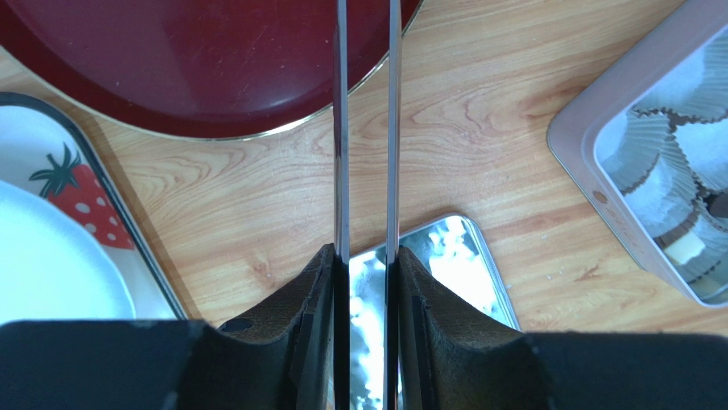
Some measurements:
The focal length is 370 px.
(1) ok so point <301, 287> and the tray seen at <73, 192>, which one is further away from the camera in this shot
[A] the tray seen at <73, 192> [B] point <301, 287>
Solution: [A] the tray seen at <73, 192>
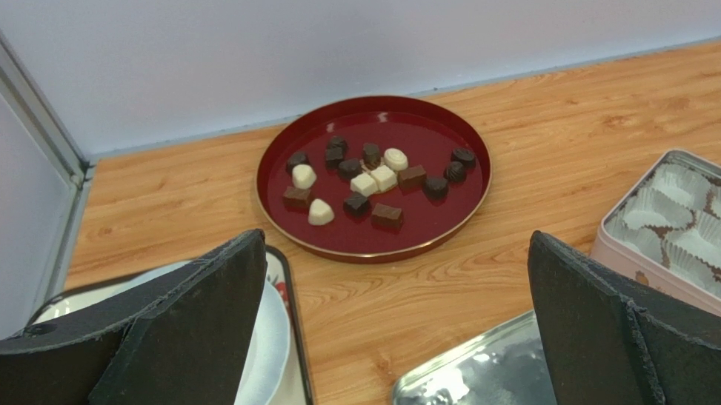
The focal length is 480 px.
(2) ok so point <6, 296> and the white plate seen at <265, 358>, which one is further away from the camera in this shot
[A] the white plate seen at <265, 358> [B] point <6, 296>
Solution: [B] point <6, 296>
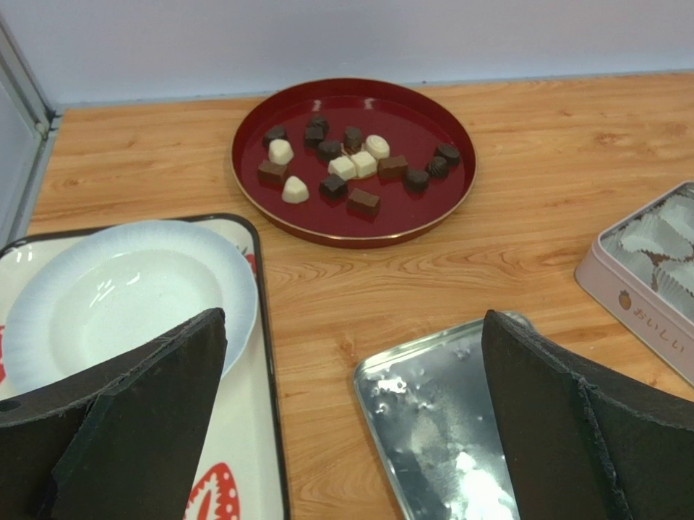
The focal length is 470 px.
(3) ok so point <522, 230> and point <650, 141>, which one is further away from the camera in this shot
[A] point <650, 141> [B] point <522, 230>
Solution: [A] point <650, 141>
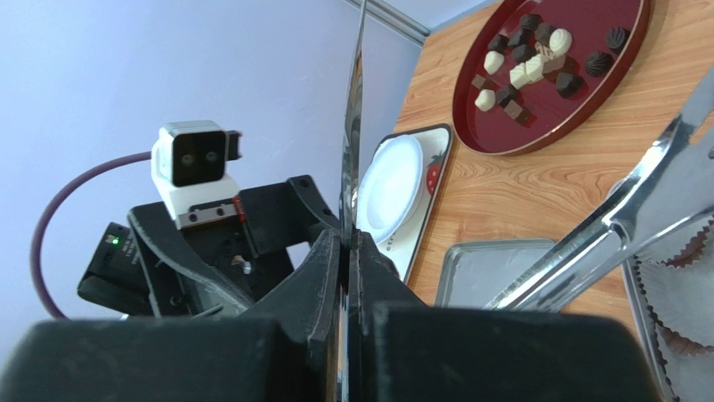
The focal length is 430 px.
(4) ok so point <26, 76> and point <515, 267>, which one is further away from the camera in this shot
[A] point <515, 267> [B] point <26, 76>
Solution: [B] point <26, 76>
